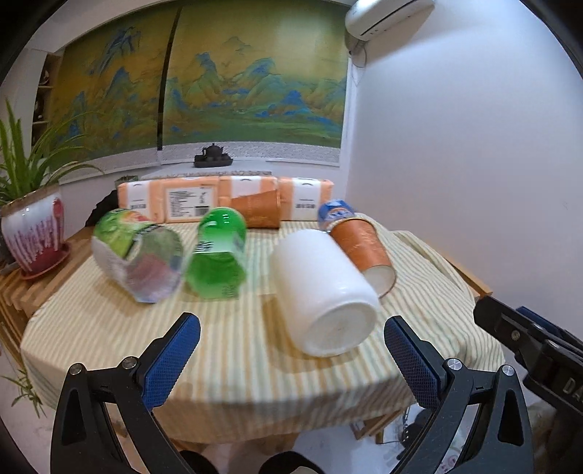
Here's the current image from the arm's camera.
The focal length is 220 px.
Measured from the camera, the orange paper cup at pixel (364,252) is 231 mm away.
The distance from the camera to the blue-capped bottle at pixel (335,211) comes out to 337 mm.
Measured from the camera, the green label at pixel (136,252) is 165 mm away.
